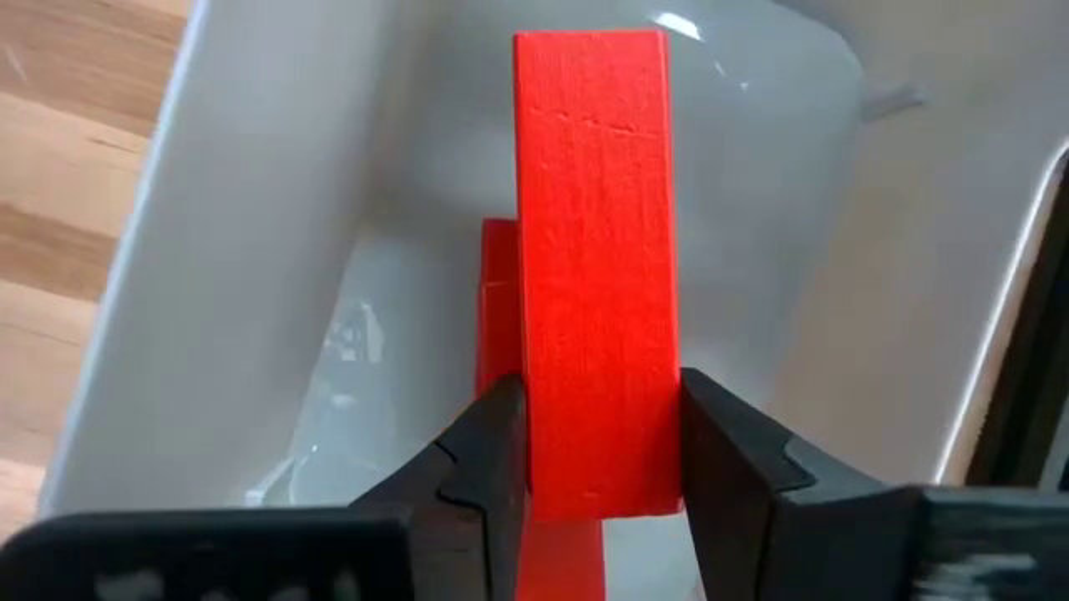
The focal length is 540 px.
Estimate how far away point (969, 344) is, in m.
0.106
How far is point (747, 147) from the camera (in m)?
0.153
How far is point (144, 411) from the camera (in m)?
0.073
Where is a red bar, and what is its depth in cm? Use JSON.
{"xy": [597, 251], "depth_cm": 9.2}
